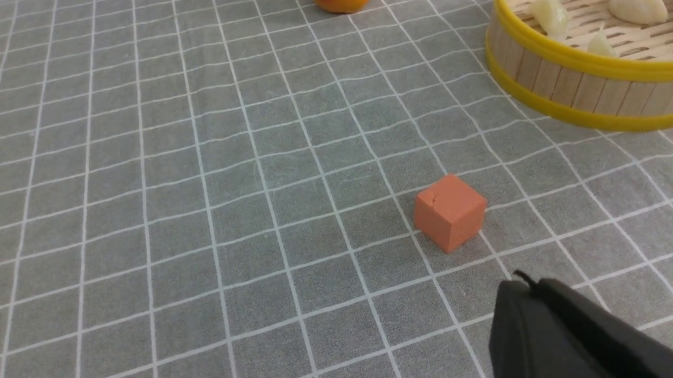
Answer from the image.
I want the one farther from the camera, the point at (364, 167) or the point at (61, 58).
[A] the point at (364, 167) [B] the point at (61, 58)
B
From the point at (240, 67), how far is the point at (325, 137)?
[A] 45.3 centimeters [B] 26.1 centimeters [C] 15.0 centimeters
C
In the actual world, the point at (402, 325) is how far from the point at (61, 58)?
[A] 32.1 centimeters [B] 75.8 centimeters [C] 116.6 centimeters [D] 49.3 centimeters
D
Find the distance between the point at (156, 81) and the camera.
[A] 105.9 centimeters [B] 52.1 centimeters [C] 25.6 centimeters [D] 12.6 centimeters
B
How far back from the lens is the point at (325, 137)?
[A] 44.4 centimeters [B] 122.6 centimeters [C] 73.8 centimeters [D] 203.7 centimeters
A
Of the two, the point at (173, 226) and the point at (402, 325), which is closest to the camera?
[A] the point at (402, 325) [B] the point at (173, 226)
A
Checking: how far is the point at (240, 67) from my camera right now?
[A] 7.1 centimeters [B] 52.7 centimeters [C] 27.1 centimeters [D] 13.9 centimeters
B
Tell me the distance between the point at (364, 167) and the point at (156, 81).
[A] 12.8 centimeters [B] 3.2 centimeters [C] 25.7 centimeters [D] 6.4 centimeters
C
